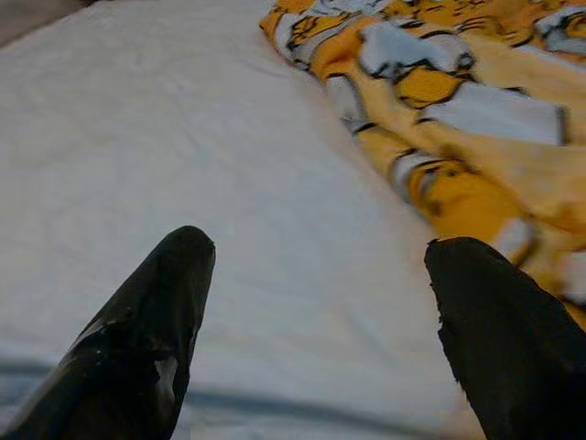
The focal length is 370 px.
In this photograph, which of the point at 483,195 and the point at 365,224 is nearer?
the point at 483,195

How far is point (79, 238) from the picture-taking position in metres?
0.370

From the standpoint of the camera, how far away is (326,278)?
0.943ft

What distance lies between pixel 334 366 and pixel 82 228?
0.293m

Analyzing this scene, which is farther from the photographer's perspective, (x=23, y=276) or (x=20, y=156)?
(x=20, y=156)

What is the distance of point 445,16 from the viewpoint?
614 millimetres

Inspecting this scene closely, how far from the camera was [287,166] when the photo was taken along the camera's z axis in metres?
0.402

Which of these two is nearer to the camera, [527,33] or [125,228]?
[125,228]

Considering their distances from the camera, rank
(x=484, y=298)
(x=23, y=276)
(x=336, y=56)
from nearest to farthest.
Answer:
(x=484, y=298) < (x=23, y=276) < (x=336, y=56)

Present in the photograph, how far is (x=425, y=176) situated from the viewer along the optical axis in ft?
0.963

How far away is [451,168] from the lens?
286mm

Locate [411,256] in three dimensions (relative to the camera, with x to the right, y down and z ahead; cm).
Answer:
(9.2, 3.0, 28.5)

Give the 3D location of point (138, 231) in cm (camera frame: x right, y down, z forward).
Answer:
(-15.0, 1.5, 36.3)

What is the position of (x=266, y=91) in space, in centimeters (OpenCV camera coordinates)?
(-3.7, -18.2, 54.2)

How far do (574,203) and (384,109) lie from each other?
0.579ft

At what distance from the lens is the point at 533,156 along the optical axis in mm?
280

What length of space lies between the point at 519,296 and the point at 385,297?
20.1cm

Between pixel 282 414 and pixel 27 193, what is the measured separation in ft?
1.338

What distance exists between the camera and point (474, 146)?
289mm

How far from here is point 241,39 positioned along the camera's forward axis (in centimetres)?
72.1

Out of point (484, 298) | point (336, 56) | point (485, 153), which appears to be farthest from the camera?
point (336, 56)

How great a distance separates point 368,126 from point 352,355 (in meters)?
0.231

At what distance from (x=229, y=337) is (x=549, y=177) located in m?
0.255
